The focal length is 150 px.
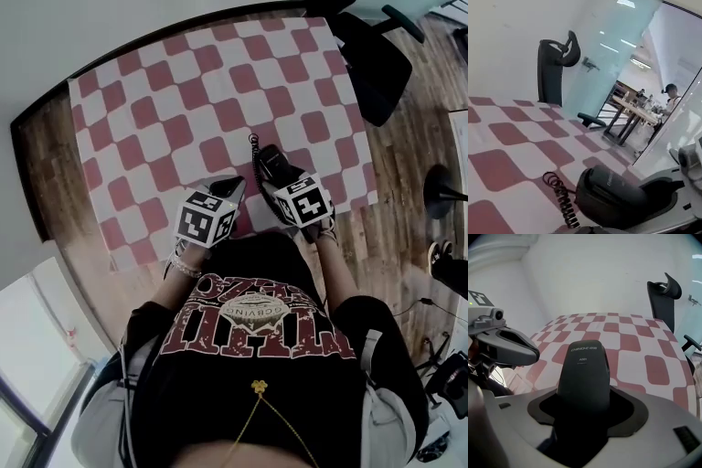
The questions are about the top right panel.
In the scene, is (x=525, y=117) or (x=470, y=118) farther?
(x=525, y=117)

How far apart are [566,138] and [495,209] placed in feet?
0.89

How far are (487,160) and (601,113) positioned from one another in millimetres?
3092

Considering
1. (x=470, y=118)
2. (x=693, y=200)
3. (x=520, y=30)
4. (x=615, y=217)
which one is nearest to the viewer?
(x=693, y=200)

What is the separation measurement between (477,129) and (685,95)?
2026mm

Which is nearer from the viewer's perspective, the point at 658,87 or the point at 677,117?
the point at 677,117

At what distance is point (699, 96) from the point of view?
157.2 cm

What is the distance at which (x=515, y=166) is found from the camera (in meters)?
0.23

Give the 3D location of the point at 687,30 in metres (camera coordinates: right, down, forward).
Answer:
(1.462, -1.362, 1.895)

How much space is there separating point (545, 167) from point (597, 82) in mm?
1605

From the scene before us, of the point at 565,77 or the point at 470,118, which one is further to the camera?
the point at 565,77

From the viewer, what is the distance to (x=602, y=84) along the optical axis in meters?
1.88

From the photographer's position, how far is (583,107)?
5.920ft

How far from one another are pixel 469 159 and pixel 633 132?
132.60 inches

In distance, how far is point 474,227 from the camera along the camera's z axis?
0.366 feet

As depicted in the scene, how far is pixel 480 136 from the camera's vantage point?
0.823ft

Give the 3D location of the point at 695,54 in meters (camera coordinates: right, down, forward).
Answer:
(1.544, -0.972, 1.862)

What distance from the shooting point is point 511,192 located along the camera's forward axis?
0.583 ft

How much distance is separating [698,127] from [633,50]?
1.30 metres

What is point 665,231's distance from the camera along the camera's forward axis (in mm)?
96

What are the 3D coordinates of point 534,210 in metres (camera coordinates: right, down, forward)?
(-0.070, 0.122, 0.168)

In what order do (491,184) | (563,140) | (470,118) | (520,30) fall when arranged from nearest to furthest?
(491,184)
(470,118)
(563,140)
(520,30)

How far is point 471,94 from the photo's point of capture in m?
0.82
